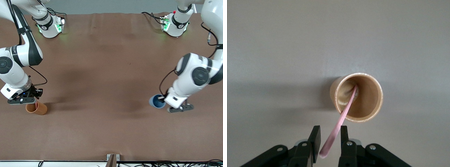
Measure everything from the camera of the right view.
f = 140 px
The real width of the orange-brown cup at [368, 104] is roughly 8.0 cm.
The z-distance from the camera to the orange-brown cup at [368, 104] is 25.1 cm.
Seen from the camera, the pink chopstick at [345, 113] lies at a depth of 18.9 cm.
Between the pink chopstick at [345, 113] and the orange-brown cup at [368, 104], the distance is 7.7 cm.
